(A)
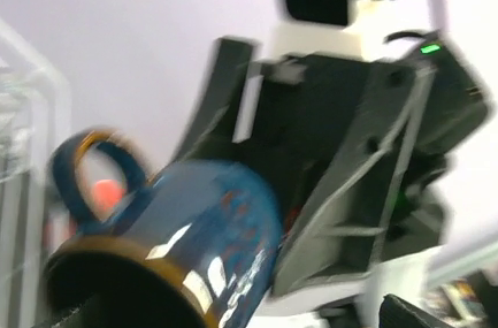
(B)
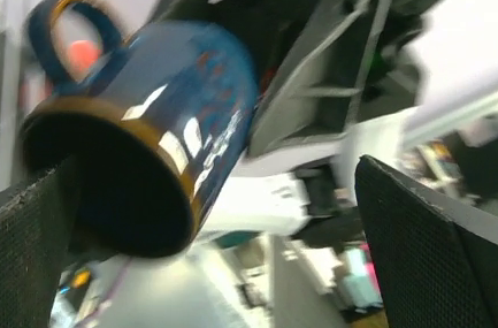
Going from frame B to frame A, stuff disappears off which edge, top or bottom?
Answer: Bottom
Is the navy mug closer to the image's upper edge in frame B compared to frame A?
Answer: Yes
